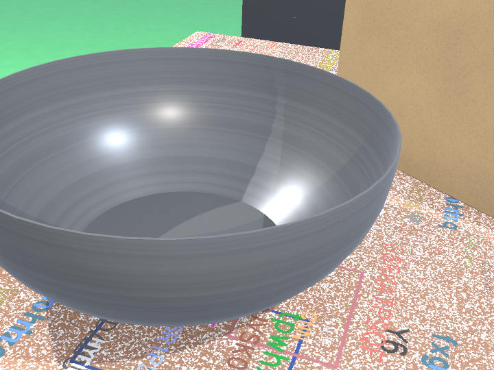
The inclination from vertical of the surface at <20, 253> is 7°.
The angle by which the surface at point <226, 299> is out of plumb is 17°.
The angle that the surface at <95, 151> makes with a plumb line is 38°.
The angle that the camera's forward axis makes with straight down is 60°.
